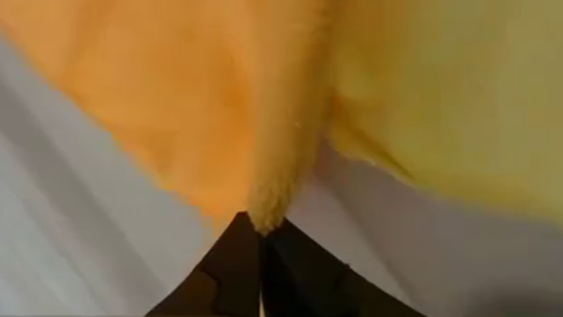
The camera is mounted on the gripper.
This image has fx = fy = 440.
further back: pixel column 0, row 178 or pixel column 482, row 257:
Pixel column 0, row 178
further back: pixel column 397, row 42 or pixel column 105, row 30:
Pixel column 105, row 30
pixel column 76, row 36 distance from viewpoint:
0.182 meters
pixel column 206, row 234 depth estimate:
0.204 meters
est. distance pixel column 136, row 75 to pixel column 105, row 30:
0.024 meters
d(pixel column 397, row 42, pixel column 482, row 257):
0.086 meters
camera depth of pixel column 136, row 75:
0.179 meters
